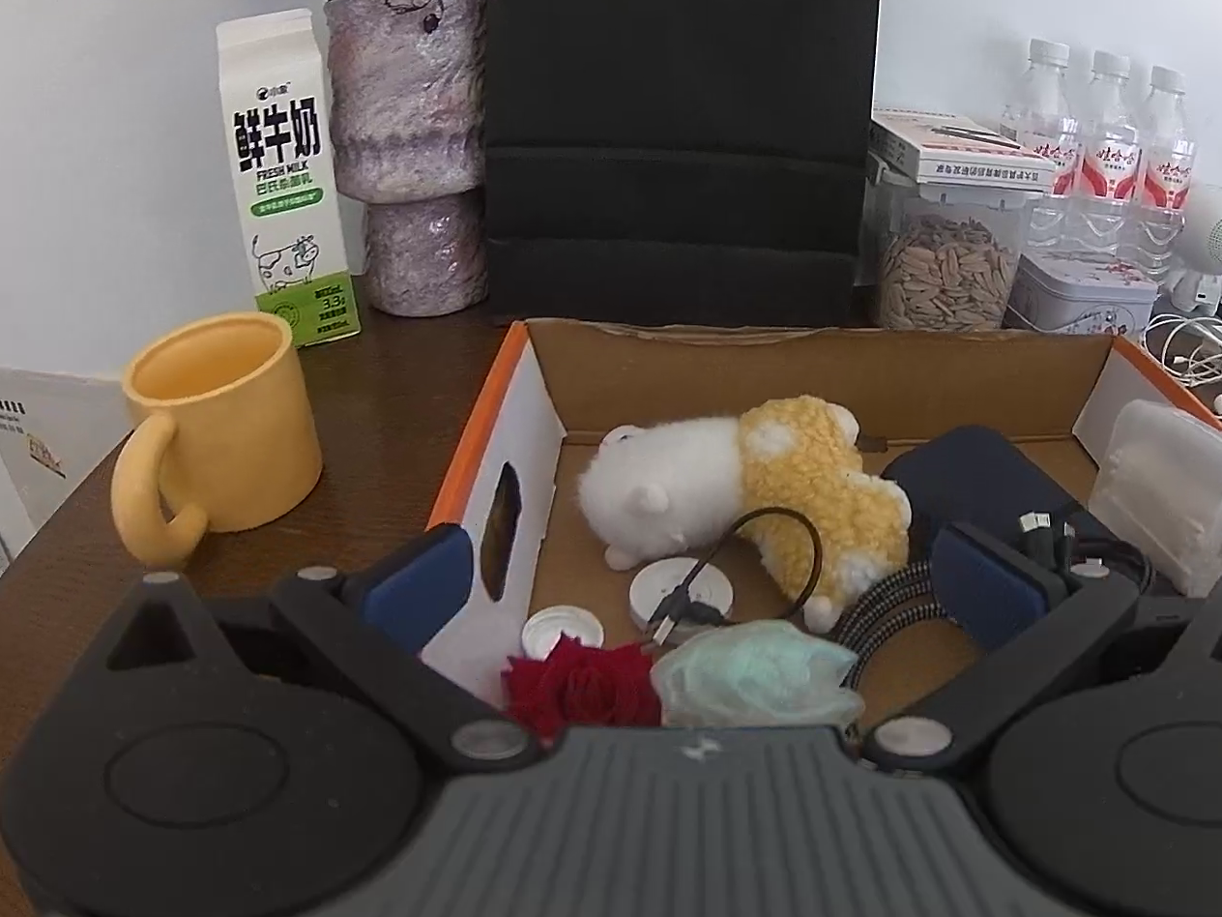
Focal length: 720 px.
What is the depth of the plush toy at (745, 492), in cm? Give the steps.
Physical size ~ 13.0 cm
Opposite edges: (600, 447), (906, 542)
Size in the image = sqrt((906 - 600)**2 + (542 - 447)**2) = 320 px
Depth = focal length * physical size / size in the image = 720 * 13.0 / 320 = 29.2 cm
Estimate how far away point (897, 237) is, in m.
0.48
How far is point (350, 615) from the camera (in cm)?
7.9
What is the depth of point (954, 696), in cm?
6.5
